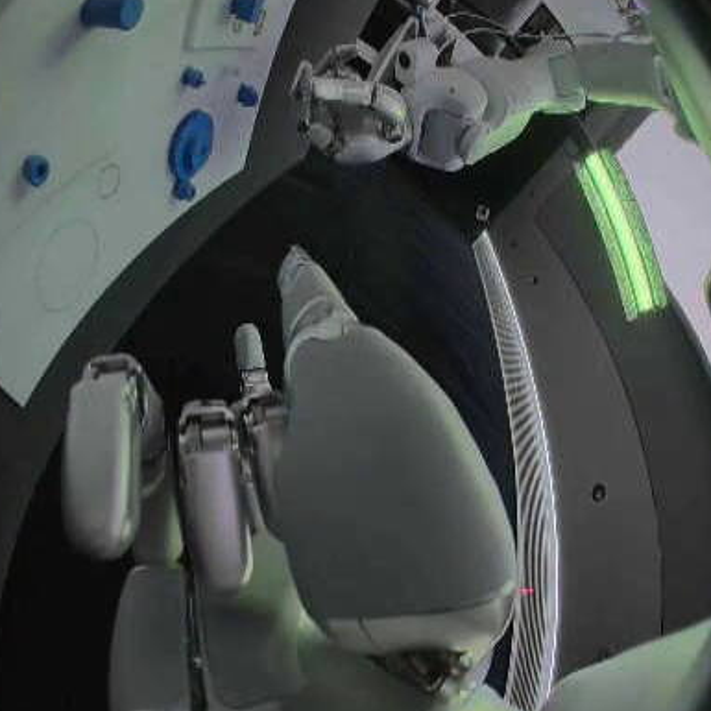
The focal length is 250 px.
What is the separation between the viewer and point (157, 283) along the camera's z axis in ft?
0.894

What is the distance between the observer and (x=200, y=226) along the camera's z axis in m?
0.321

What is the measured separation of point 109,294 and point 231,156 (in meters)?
0.225

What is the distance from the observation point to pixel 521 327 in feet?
5.235

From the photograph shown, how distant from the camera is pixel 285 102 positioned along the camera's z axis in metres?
0.343

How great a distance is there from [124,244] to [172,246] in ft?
0.354

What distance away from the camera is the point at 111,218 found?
0.446 ft

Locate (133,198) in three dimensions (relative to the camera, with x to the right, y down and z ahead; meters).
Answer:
(-0.195, -0.121, 0.153)

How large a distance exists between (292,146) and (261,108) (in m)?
0.250

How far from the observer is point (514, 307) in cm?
172.0

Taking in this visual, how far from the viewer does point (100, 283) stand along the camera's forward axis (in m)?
0.153

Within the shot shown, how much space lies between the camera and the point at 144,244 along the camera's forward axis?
7.91 inches

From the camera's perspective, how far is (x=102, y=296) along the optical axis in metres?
0.166

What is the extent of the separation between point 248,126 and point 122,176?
0.705 feet

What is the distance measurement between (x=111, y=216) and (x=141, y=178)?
40 millimetres

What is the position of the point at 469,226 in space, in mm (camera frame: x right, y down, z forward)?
(1248, -1110, 2451)

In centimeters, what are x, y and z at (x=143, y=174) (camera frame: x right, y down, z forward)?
(-18.3, -13.7, 15.0)

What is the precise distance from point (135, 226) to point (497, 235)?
2.751m
